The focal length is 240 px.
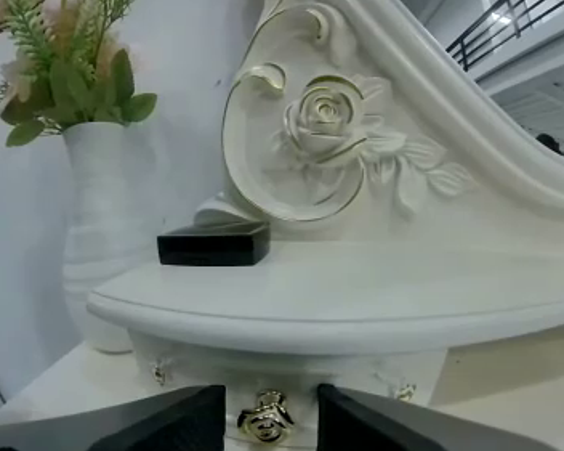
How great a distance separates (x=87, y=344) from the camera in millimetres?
179

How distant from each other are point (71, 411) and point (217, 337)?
15.9 cm

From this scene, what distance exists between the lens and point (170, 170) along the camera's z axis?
0.811 feet

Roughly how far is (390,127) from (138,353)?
236mm

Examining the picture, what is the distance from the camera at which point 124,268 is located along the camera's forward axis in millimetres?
169

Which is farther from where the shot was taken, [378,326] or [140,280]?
[140,280]

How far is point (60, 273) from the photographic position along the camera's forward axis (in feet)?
0.934

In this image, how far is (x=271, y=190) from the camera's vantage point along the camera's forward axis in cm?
19.8

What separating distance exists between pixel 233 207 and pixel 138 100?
125 mm

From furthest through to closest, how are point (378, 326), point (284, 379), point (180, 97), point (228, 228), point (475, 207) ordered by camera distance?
1. point (180, 97)
2. point (475, 207)
3. point (228, 228)
4. point (284, 379)
5. point (378, 326)

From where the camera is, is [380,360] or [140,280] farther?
[140,280]

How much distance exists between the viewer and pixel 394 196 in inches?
7.45

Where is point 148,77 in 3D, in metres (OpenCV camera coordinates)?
(-0.145, -0.170, 0.236)

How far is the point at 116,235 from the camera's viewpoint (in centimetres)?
17.1

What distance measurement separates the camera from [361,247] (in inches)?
6.96

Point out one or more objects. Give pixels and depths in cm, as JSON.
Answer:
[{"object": "gold knob", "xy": [266, 416], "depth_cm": 9.8}, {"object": "drawer", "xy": [370, 373], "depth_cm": 9.9}]

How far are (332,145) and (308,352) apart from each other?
142 millimetres

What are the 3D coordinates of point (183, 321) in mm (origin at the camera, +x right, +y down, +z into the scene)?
(-36, 34, 79)
